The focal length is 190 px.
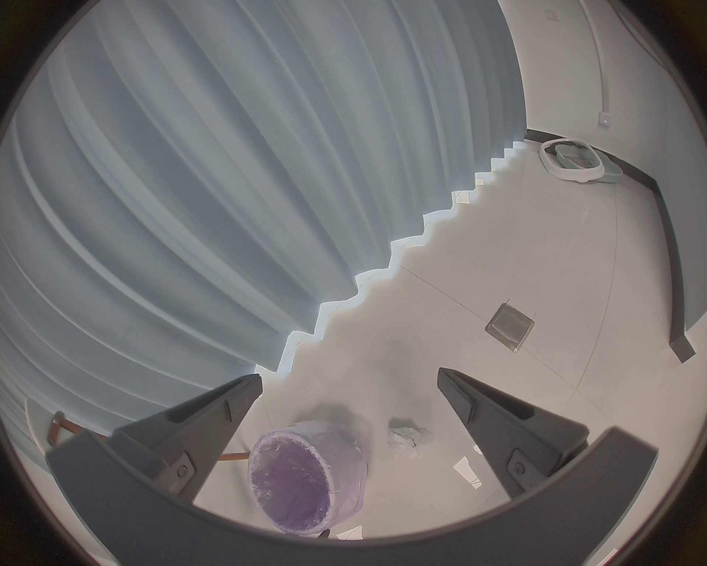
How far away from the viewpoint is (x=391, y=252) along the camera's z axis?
77.3 cm

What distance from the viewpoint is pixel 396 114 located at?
1.401 feet

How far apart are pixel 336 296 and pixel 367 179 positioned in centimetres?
41.9

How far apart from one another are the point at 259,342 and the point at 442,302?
2.097ft

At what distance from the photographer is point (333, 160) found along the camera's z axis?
1.418 ft

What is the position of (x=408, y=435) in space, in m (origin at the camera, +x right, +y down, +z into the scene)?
(0.131, 0.360, 0.365)

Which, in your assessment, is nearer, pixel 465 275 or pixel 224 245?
pixel 224 245

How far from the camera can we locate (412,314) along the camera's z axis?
60.1 centimetres

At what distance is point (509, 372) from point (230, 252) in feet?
2.558

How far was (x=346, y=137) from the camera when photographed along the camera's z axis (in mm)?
418

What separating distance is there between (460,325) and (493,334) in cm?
10.3

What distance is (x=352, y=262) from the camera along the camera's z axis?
661mm

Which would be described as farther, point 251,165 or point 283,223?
point 283,223

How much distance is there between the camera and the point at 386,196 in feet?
1.952

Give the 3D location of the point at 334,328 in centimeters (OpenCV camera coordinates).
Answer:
(-7.0, 17.1, 70.1)

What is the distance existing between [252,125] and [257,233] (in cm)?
26.9

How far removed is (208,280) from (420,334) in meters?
0.648

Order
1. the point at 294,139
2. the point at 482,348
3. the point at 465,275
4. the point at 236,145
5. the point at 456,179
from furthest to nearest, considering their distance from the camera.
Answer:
the point at 456,179 > the point at 465,275 > the point at 482,348 > the point at 294,139 > the point at 236,145

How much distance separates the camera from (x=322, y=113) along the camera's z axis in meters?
0.349

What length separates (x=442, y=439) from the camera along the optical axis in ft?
1.210

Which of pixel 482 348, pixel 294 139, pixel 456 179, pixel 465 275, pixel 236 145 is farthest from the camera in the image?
pixel 456 179

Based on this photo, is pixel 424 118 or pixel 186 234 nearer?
pixel 186 234

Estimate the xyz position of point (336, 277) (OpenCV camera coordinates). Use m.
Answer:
(-0.055, -0.019, 0.619)
